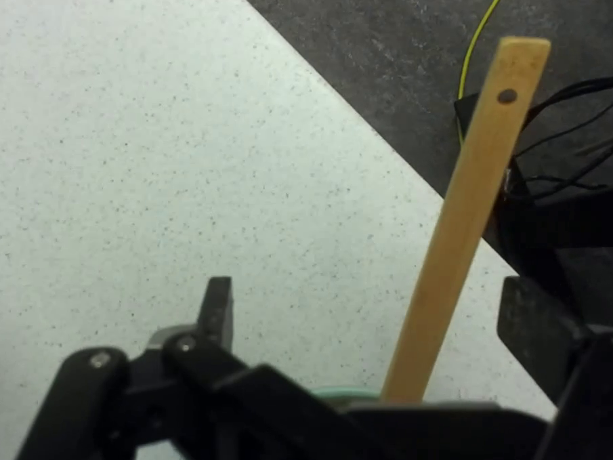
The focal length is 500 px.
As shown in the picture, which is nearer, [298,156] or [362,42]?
[298,156]

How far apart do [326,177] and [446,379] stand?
132 mm

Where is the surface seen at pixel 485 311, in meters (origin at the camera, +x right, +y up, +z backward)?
(0.097, -0.045, -0.280)

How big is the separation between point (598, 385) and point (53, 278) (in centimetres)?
30.1

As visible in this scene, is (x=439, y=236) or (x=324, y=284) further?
(x=324, y=284)

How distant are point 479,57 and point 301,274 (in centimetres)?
95.5

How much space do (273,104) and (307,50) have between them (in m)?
0.878

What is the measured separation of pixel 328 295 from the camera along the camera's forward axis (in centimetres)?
29.3

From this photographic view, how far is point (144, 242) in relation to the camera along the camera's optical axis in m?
0.304

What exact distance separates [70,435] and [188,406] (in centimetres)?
3.3

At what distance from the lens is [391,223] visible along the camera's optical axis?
292 mm

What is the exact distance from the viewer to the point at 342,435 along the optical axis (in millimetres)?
79

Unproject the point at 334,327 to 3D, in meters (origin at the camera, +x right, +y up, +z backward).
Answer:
(0.016, -0.057, -0.291)

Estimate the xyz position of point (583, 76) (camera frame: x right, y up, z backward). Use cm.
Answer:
(56.6, 31.5, -106.9)

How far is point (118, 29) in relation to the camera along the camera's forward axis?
0.313m

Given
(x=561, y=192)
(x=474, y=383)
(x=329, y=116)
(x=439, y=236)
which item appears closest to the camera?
(x=439, y=236)

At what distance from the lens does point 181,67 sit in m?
0.309

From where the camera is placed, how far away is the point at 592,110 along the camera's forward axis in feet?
3.495

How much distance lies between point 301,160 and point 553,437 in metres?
0.236

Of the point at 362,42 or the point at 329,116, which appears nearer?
the point at 329,116

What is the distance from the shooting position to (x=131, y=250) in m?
0.304

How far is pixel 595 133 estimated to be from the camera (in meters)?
1.063

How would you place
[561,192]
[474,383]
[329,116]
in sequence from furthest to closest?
[561,192]
[329,116]
[474,383]
